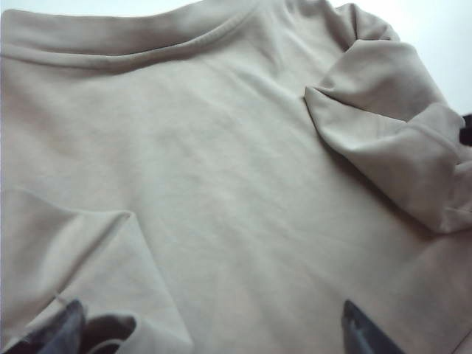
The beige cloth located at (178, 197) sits 19.9 cm from the camera.
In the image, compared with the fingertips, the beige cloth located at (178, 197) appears higher.
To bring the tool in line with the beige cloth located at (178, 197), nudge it left.
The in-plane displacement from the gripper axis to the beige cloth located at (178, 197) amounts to 3.0 cm to the left and 2.7 cm down.
